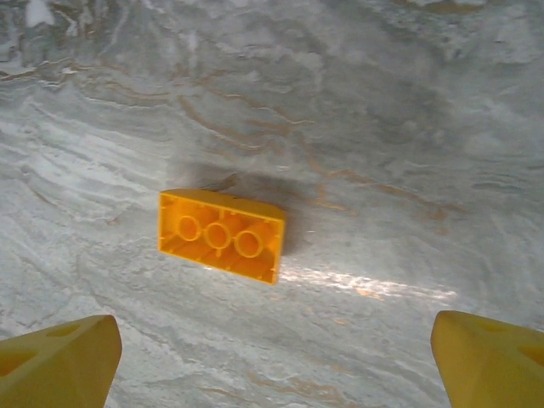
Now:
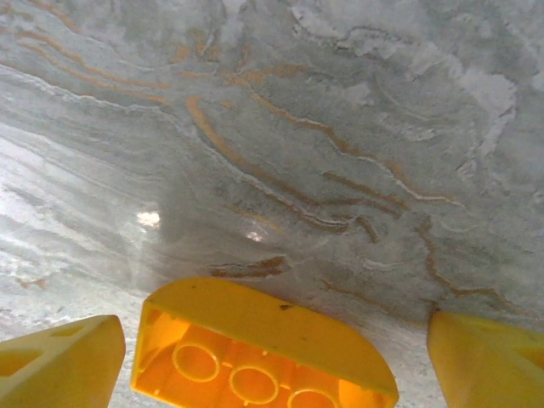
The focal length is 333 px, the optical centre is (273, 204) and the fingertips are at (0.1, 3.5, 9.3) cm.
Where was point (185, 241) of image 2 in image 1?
[186, 175]
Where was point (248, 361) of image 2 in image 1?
[213, 221]
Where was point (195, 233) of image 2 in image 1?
[190, 169]
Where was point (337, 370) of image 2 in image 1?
[251, 211]
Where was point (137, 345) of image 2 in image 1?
[159, 221]
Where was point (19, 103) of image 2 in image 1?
[105, 116]
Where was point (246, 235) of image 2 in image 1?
[215, 164]
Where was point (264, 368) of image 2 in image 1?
[220, 223]
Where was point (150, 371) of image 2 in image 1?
[167, 238]
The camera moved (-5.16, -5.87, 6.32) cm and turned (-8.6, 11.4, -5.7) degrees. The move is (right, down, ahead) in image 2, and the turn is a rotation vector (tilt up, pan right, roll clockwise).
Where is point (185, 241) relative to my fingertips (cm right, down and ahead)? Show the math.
Same point in image 1: (186, 175)
Lens distortion: small
With the camera's turn undone = (186, 175) rotated by (8.6, -11.4, 5.7) degrees = (113, 106)
Parallax in y = 106 - 241 = -135 px
Pixels from centre = 106 - 204 = -98 px
Depth = (focal length * move down - pixels from centre * move ahead) / parallax = (333 * (-5.87) - (-98) * 6.32) / (-135) = (-1954.71 - (-619.36)) / (-135) = -1335.35 / (-135) = 9.9 cm
Right of the camera = (x - centre x) * depth / focal length = (185 - 273) * 9.9 / 333 = -2.6 cm
Down from the camera = (y - centre y) * depth / focal length = (241 - 204) * 9.9 / 333 = 1.1 cm
Offset = (right, down, depth) - fingertips = (-2.6, 1.1, 9.9) - (0.1, 3.5, 9.3) = (-2.7, -2.4, 0.6) cm
Between the fingers? no
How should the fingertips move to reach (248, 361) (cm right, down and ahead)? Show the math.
Same point in image 1: (213, 221)
Lens distortion: small
With the camera's turn undone = (213, 221) rotated by (8.6, -11.4, 5.7) degrees = (142, 160)
Parallax in y = 160 - 361 = -201 px
Pixels from centre = 160 - 204 = -44 px
Depth = (focal length * move down - pixels from centre * move ahead) / parallax = (333 * (-5.87) - (-44) * 6.32) / (-201) = (-1954.71 - (-278.08)) / (-201) = -1676.63 / (-201) = 8.3 cm
Right of the camera = (x - centre x) * depth / focal length = (248 - 273) * 8.3 / 333 = -0.6 cm
Down from the camera = (y - centre y) * depth / focal length = (361 - 204) * 8.3 / 333 = 3.9 cm
Offset = (right, down, depth) - fingertips = (-0.6, 3.9, 8.3) - (0.1, 3.5, 9.3) = (-0.7, 0.4, -1.0) cm
Between the fingers? yes
